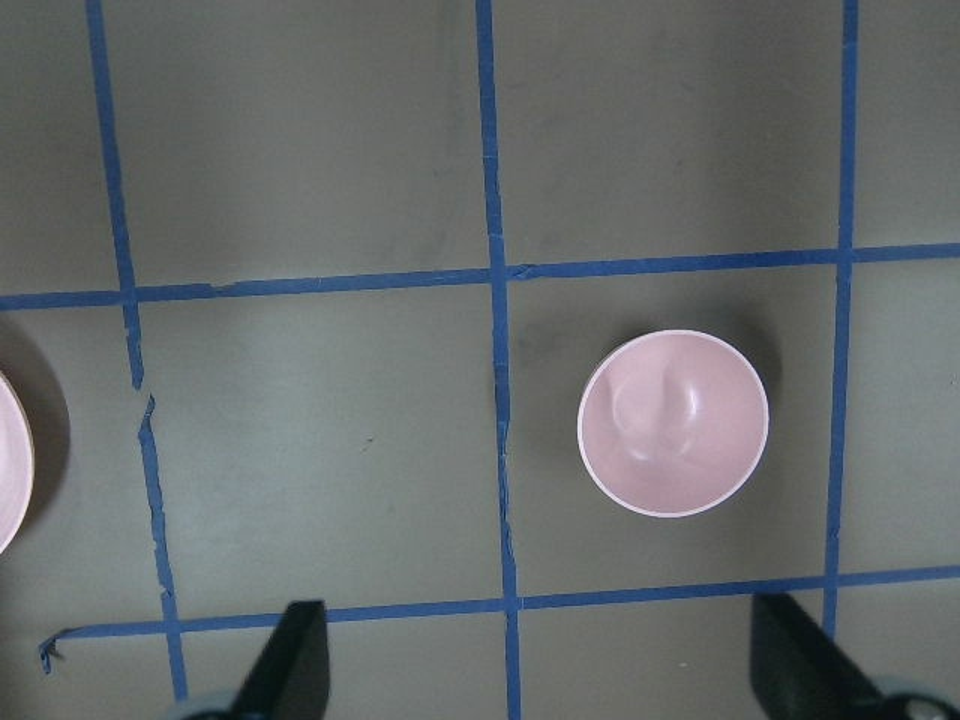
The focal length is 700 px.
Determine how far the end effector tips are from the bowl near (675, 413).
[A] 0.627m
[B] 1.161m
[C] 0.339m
[C] 0.339m
